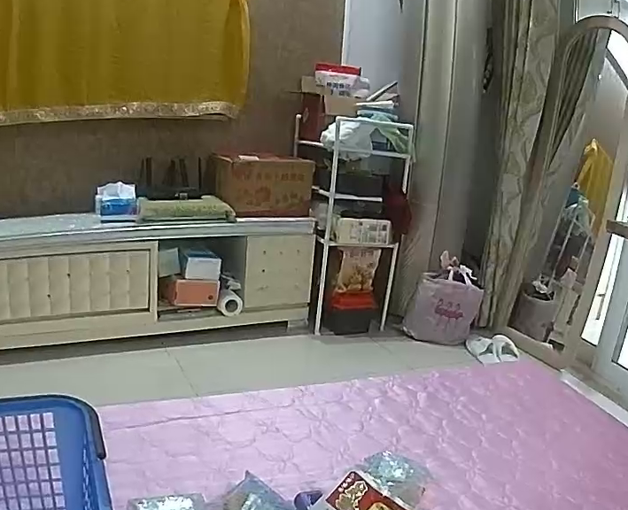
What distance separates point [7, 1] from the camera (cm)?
Approximately 144.1 cm

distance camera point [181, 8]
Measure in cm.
Approximately 172.4 cm

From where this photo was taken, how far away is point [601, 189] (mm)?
Approximately 2682 mm

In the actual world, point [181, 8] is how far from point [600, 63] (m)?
Approximately 1.724 m

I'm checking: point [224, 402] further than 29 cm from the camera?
Yes

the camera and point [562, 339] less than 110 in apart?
Yes

